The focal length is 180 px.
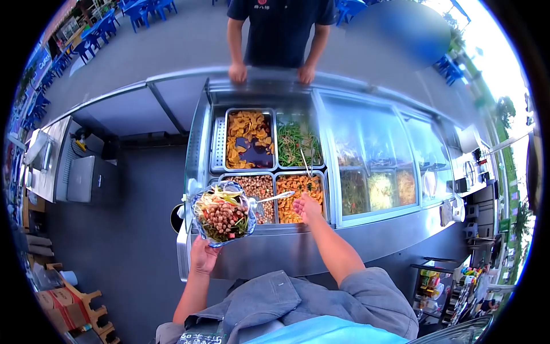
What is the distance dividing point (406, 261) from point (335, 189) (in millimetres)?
1932

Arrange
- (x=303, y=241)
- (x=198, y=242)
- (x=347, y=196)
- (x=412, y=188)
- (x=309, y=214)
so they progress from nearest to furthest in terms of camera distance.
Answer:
(x=198, y=242)
(x=309, y=214)
(x=303, y=241)
(x=347, y=196)
(x=412, y=188)

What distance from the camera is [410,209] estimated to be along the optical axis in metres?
0.790

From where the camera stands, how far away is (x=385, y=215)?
75.8cm

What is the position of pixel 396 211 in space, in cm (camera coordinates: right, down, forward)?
(66.7, 20.9, 76.4)

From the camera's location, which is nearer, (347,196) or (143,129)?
(347,196)

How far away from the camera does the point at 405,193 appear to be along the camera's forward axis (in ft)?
3.415

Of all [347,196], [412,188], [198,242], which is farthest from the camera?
[412,188]

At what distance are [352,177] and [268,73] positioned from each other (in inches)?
31.48

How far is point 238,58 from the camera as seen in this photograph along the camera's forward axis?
78.7 centimetres

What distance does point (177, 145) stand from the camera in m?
1.556

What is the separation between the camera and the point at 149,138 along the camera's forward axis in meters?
1.467

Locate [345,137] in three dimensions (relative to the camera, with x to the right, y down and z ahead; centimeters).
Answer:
(46.5, -21.9, 104.5)

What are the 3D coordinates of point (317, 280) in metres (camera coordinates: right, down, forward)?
(0.208, 0.506, 0.696)

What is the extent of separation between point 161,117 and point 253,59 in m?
1.136

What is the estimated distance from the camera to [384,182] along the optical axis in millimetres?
1019

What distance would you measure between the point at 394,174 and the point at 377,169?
16.6 cm

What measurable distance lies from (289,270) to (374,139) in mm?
976

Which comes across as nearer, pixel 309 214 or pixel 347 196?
pixel 309 214

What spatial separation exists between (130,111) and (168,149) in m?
0.628

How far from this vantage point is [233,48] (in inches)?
28.07

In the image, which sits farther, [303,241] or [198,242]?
[303,241]

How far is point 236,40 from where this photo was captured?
2.292 ft
